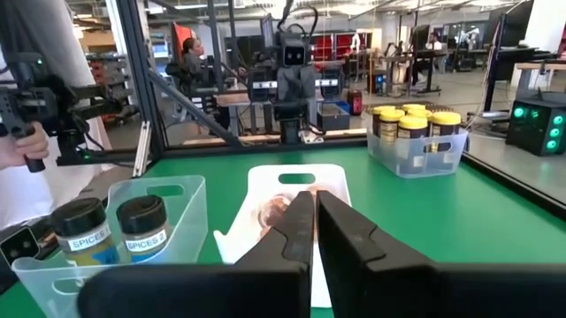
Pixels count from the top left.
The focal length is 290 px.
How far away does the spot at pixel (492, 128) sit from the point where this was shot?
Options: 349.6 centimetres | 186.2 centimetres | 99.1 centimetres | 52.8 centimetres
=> 349.6 centimetres
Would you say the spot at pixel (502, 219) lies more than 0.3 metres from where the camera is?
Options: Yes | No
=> Yes
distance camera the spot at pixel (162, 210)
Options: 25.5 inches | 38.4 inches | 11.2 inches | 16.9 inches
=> 11.2 inches
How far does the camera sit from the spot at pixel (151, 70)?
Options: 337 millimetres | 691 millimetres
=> 691 millimetres
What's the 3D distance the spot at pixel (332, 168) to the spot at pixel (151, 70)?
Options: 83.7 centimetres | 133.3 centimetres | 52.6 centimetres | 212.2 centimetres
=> 52.6 centimetres
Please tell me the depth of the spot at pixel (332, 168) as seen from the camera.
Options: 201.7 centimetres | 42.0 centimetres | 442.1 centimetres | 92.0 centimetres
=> 42.0 centimetres
